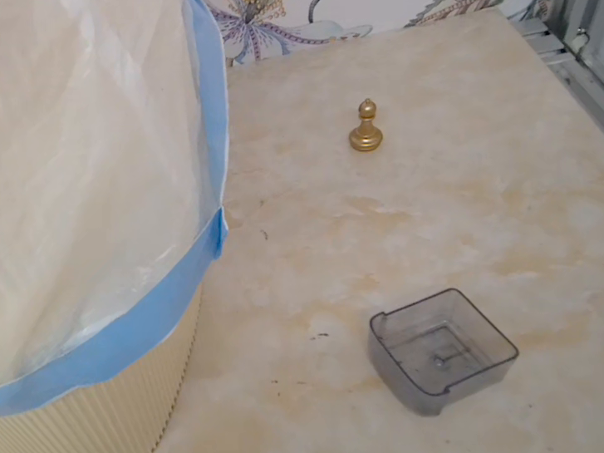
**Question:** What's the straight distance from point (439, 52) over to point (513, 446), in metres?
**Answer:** Somewhere around 0.364m.

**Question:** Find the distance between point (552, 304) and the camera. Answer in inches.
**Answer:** Looks like 17.1in.

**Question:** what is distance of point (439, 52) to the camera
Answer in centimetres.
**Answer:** Estimated at 61.9cm.

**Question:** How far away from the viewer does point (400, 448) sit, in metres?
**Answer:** Somewhere near 0.369m.

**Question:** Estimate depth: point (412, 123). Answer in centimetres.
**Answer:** Roughly 55.5cm.

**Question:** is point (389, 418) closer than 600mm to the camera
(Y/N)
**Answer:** Y.

